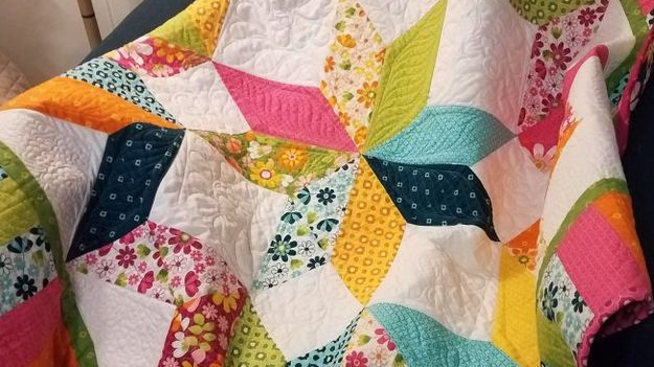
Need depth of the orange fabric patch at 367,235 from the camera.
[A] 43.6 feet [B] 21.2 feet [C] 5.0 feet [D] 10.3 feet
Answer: C
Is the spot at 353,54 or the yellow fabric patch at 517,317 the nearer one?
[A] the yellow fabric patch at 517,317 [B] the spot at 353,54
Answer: A
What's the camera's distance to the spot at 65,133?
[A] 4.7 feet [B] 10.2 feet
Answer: A
